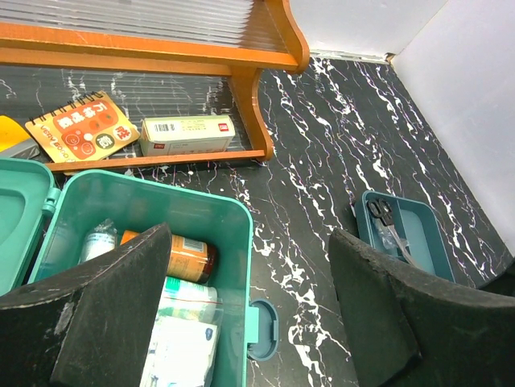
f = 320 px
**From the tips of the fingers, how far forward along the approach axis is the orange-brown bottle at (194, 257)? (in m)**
Close to 0.079 meters.

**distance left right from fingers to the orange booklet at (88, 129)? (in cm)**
Probably 20.1 centimeters to the left.

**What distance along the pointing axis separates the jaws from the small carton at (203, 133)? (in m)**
0.235 meters in the pointing direction.

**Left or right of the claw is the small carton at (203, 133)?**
For the small carton at (203, 133), it's left.

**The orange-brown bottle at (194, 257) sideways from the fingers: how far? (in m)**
Estimate: 0.058 meters to the left.

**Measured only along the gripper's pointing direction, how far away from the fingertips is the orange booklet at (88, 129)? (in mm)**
Still 229 millimeters.

